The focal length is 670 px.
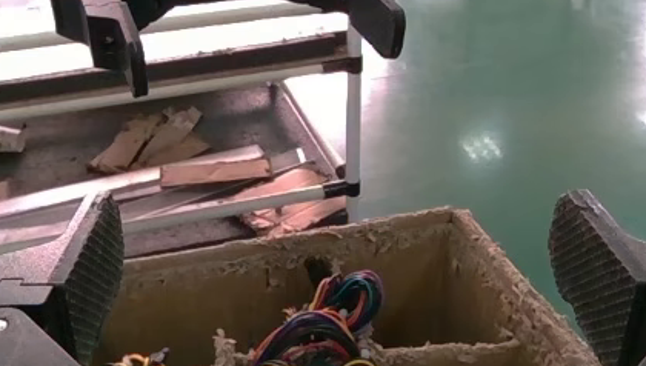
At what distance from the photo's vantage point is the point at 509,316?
0.438m

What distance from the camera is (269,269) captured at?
479mm

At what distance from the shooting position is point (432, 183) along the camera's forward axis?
2.401m

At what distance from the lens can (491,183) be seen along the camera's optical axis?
239.5cm

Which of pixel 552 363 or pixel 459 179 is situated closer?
pixel 552 363

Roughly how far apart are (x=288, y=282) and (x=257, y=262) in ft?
0.092

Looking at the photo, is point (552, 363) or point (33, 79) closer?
point (552, 363)

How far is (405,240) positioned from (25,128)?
1576 mm

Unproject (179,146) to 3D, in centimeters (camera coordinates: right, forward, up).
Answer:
(-36.7, 169.1, 9.2)

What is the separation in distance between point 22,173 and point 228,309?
1316mm

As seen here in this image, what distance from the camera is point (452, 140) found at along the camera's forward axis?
8.666 ft

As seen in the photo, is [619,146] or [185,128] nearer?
[185,128]

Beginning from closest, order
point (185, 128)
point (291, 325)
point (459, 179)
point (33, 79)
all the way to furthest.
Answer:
point (291, 325) → point (33, 79) → point (185, 128) → point (459, 179)

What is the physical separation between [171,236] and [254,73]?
43.2cm

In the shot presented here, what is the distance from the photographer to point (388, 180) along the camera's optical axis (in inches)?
95.08

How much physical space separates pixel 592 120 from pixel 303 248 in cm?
253.8

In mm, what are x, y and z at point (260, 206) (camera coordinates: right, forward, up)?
(-137, 1450, -51)

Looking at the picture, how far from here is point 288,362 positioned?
0.391 meters

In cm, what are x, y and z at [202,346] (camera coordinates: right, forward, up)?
(-8.9, 48.7, -12.0)

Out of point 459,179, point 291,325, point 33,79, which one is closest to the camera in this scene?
point 291,325

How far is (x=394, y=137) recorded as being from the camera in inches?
104.90

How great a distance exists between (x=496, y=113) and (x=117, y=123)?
5.383 feet

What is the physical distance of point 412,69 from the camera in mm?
3202
